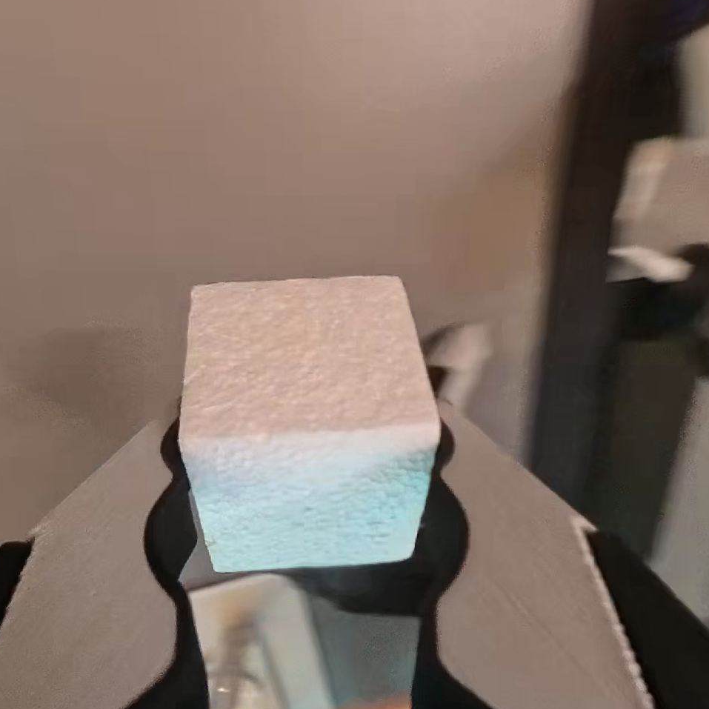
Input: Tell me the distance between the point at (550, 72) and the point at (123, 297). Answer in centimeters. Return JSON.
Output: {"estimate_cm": 25.0}
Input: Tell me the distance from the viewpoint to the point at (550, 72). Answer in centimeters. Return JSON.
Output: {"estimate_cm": 34.6}
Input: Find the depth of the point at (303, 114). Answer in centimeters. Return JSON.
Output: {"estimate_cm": 32.1}
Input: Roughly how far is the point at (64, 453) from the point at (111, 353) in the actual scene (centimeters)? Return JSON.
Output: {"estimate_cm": 7.2}
